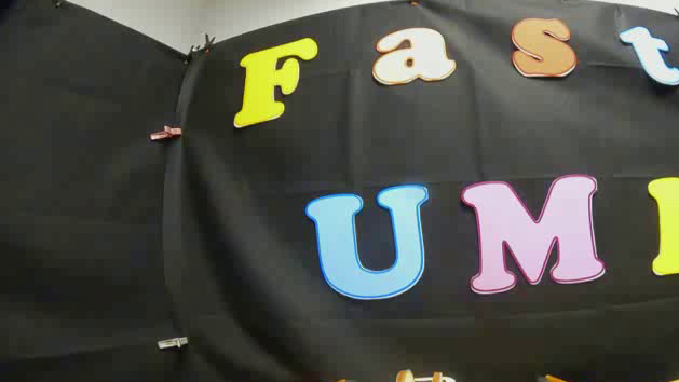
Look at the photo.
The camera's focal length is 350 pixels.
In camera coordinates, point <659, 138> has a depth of 66 cm.
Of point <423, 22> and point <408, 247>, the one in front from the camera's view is point <408, 247>.
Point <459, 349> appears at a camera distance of 71 cm.
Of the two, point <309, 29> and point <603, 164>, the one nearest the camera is point <603, 164>.
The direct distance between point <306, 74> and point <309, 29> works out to 21 cm.
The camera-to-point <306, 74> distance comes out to 98 cm.
